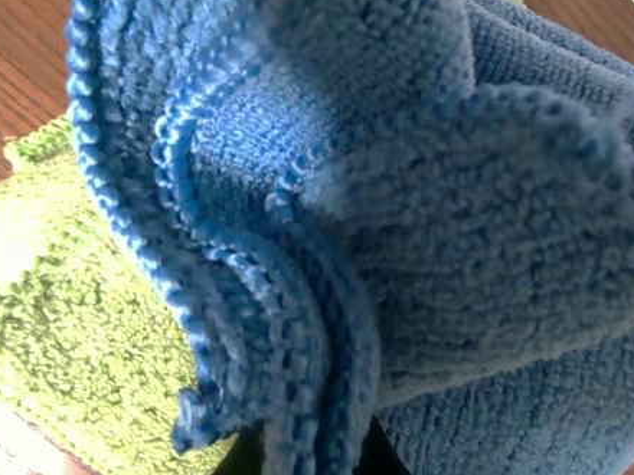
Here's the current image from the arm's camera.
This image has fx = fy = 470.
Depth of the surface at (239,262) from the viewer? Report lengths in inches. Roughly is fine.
3 in

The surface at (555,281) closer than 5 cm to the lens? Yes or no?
no

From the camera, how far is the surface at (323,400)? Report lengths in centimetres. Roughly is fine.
8 cm

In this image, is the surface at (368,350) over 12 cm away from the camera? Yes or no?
no

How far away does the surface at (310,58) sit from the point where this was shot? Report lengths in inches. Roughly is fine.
3 in

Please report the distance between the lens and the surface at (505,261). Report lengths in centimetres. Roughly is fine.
8 cm

